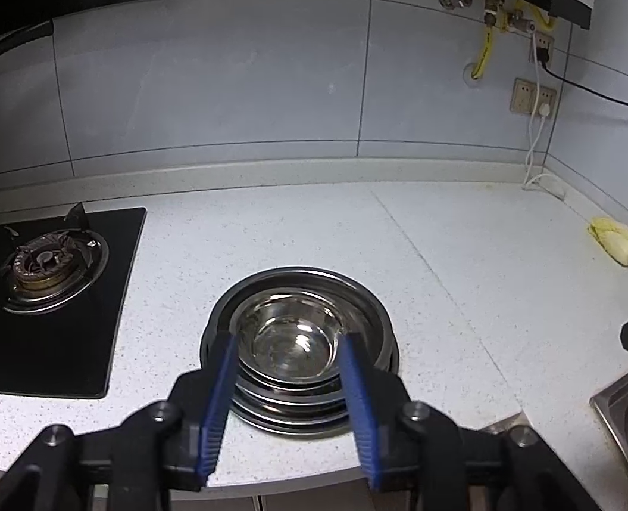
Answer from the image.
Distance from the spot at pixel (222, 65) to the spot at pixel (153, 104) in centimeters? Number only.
14.7

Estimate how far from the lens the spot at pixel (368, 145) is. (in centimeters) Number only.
73.6

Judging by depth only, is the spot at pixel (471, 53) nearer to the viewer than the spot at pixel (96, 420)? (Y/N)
N

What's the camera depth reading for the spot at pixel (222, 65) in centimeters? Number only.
57.2

